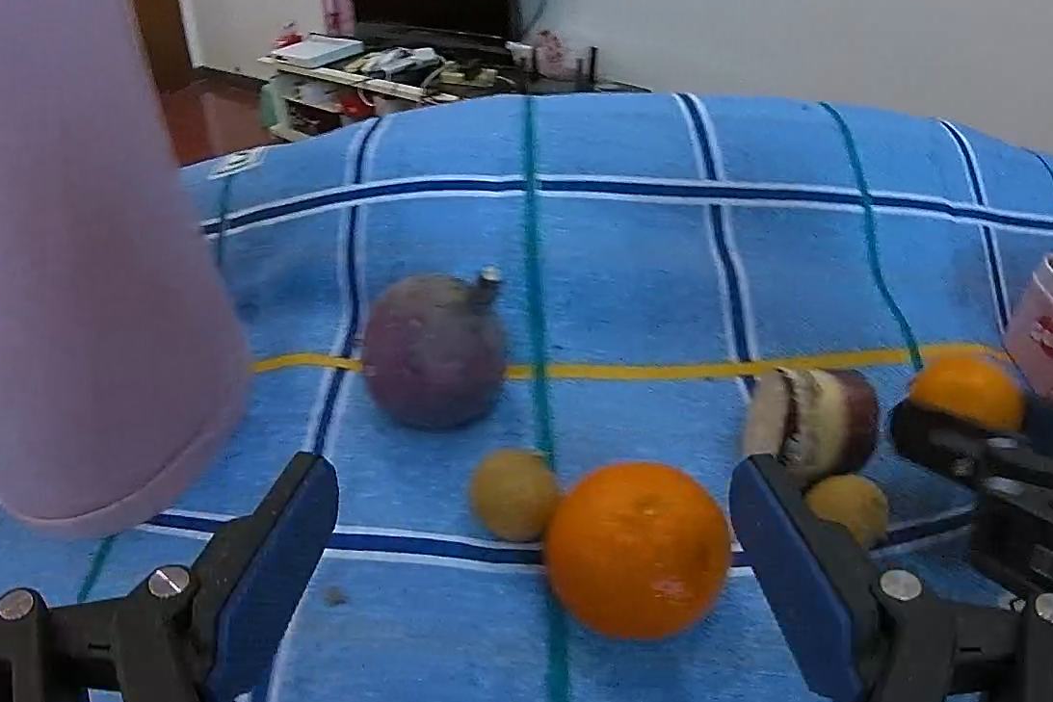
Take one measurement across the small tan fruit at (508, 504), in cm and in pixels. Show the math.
Real size ~ 2.6 cm
Edges: (497, 536), (530, 450)
Size in pixels = sqrt((530 - 497)**2 + (536 - 450)**2) = 92 px
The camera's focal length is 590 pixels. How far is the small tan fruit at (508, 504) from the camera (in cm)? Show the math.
Depth = focal length * real size / size in pixels = 590 * 2.6 / 92 = 16.7 cm
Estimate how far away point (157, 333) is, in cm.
16.2
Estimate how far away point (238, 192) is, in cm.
26.9
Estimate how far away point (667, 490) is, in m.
0.138
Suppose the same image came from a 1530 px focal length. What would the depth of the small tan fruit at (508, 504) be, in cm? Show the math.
Depth = focal length * real size / size in pixels = 1530 * 2.6 / 92 = 43.2 cm
